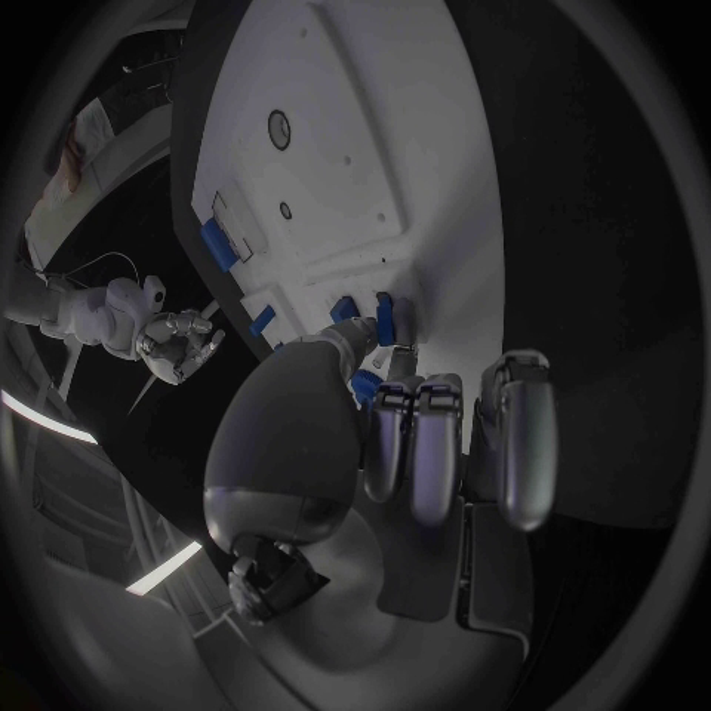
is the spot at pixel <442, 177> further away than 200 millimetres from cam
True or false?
false
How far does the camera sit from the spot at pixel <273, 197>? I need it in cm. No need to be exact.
13 centimetres
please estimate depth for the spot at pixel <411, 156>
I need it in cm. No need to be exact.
8 centimetres
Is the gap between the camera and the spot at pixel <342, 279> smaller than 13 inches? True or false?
true
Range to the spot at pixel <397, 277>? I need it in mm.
122 millimetres
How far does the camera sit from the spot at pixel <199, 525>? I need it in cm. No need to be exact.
82 centimetres
